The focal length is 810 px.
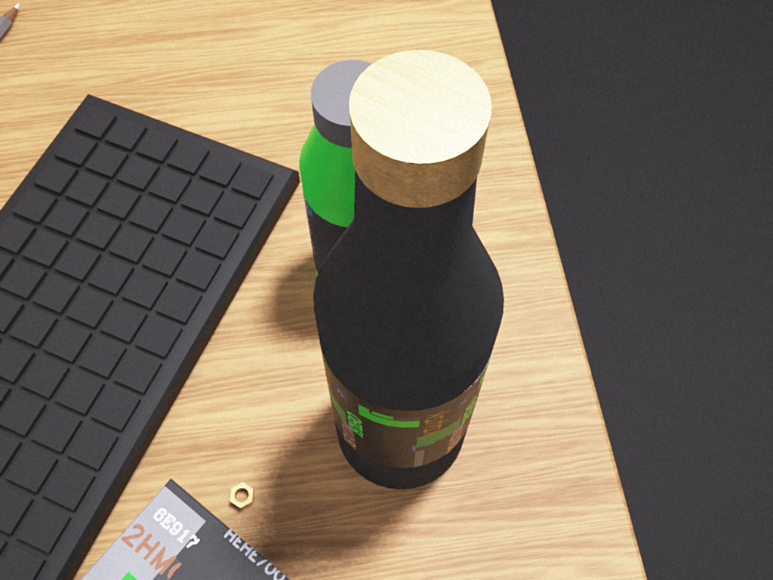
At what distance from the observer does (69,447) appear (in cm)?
35.9

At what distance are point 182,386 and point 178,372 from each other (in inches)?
0.40

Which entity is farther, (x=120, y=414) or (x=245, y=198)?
(x=245, y=198)

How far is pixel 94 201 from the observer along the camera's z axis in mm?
413

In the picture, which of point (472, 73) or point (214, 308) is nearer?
point (472, 73)

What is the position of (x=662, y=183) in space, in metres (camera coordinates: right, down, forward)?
(0.460, -0.177, 1.351)

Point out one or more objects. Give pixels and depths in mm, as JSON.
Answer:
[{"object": "nut", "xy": [237, 490], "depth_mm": 361}]

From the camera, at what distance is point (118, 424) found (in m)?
0.36

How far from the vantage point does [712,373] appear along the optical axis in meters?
1.20

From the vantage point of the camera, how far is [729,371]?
3.951ft

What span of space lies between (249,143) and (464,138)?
11.86 inches

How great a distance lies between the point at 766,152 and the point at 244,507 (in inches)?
50.67

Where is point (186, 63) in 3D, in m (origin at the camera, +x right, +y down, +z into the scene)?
(-0.117, -0.132, 0.474)

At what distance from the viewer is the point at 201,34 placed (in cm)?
48.5

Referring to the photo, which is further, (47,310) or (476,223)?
(476,223)

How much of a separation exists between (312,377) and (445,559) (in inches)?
4.07

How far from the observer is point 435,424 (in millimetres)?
280

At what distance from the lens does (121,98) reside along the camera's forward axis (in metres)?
0.46
